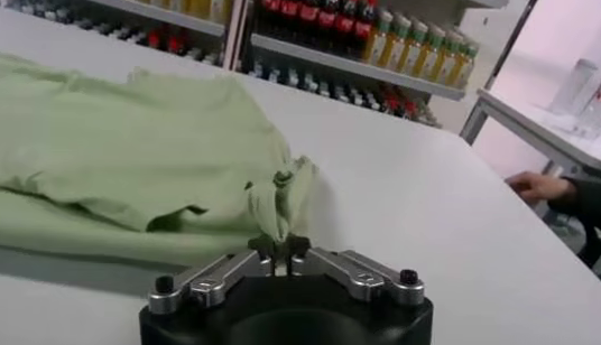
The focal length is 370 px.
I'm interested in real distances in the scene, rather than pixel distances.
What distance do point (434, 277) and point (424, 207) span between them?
11.9 cm

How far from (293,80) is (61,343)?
137.0cm

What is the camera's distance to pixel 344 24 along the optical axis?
1393 millimetres

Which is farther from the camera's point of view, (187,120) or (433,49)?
(433,49)

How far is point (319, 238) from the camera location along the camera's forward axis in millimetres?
321

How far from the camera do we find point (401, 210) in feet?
1.335

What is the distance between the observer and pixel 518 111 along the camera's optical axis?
114.7cm

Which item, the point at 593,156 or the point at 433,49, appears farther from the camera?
the point at 433,49

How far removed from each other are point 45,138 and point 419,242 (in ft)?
1.156

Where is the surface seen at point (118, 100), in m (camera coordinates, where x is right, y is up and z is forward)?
(-0.207, 0.082, 0.416)

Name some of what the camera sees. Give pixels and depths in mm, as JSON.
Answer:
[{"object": "shirt", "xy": [93, 145], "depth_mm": 321}]

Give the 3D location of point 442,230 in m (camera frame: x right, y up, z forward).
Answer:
(0.149, -0.061, 0.394)

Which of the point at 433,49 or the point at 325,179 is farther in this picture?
the point at 433,49

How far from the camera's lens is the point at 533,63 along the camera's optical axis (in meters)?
2.096

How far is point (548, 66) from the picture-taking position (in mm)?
2105

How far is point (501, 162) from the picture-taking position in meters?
2.375

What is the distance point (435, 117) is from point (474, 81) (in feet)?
0.680

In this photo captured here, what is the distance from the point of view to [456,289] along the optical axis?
0.318m
